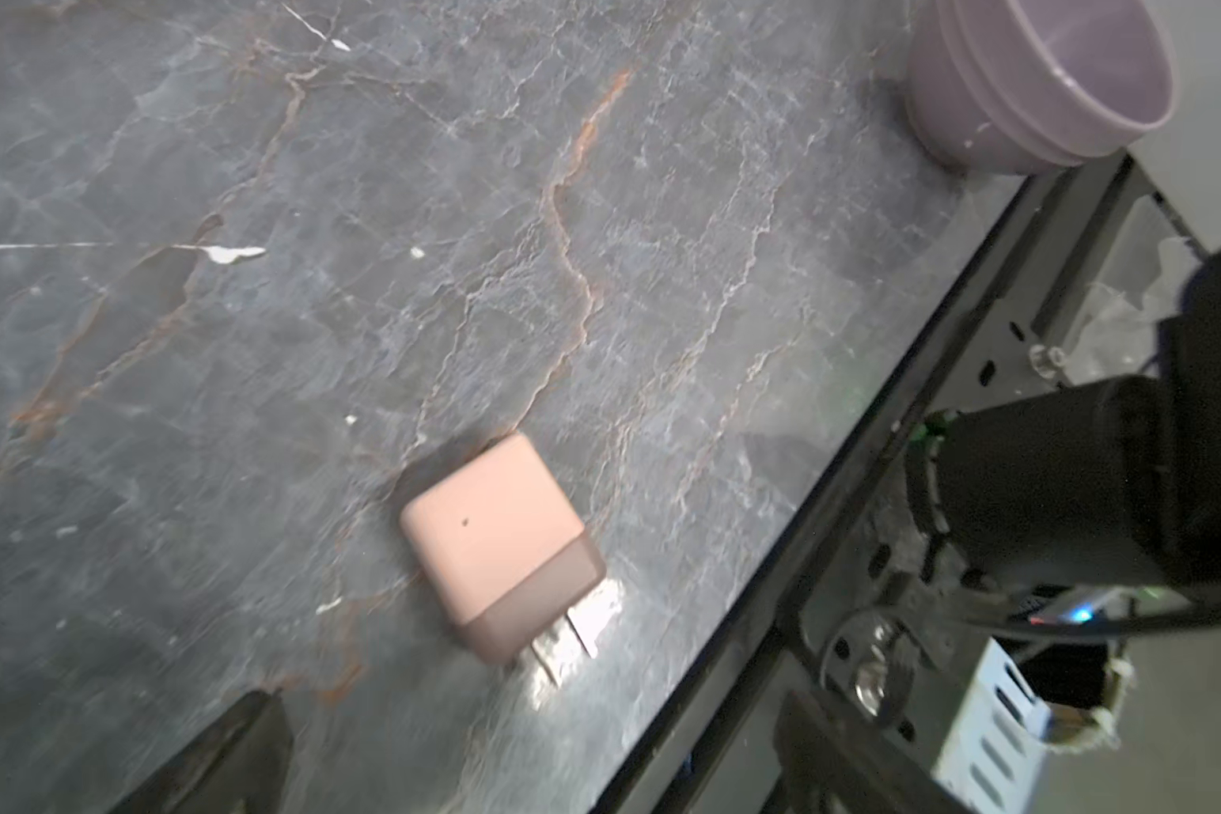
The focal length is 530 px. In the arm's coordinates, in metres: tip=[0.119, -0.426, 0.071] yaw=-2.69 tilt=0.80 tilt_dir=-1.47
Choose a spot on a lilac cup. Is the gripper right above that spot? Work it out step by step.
Lilac cup: at (1044, 54)
Where the gripper would land: (458, 658)
Error right in the image ≈ 0.218 m
Error up in the image ≈ 0.210 m
Image right, in the arm's axes = (cos(yaw), sin(yaw)) = (cos(-2.69), sin(-2.69)) = (-0.900, -0.436)
Image up, in the arm's axes = (-sin(yaw), cos(yaw)) = (0.436, -0.900)
Move = error right · image right + error up · image up = 0.218 · (-0.900, -0.436) + 0.210 · (0.436, -0.900) = (-0.105, -0.284) m
Target = tip + move = (0.119, -0.426) + (-0.105, -0.284) = (0.014, -0.710) m
Distance to move = √((-0.105)² + (-0.284)²) = 0.303 m
Lined up (within 0.02 m)? 0.303 ≥ 0.02, so no
